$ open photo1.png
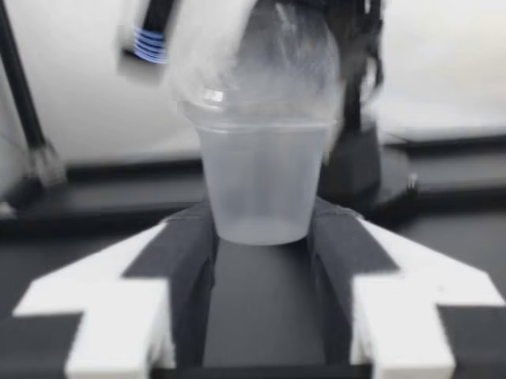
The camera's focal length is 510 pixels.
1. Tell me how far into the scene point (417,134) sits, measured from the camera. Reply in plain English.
I'd say 74.4 centimeters.
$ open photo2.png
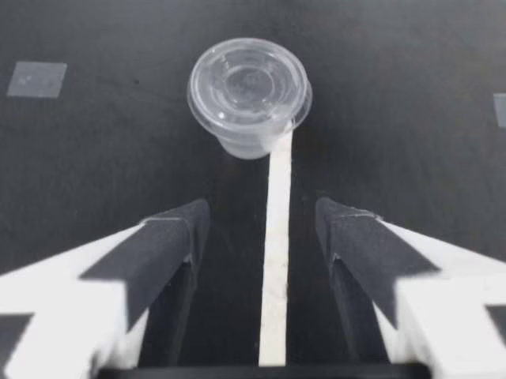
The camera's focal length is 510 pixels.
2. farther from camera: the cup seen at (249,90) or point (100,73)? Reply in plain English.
Point (100,73) is further away.
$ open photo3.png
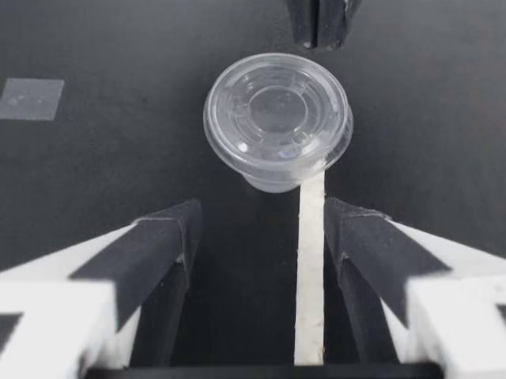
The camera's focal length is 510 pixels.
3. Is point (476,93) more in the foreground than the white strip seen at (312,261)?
no
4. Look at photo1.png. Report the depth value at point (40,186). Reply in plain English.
Maybe 75.0 centimeters.
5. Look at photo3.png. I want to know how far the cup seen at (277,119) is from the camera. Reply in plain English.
16.1 centimeters, roughly.
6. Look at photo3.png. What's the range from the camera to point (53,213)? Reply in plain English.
Its depth is about 17.9 centimeters.
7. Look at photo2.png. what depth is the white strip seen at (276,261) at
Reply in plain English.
Estimated at 19.7 centimeters.
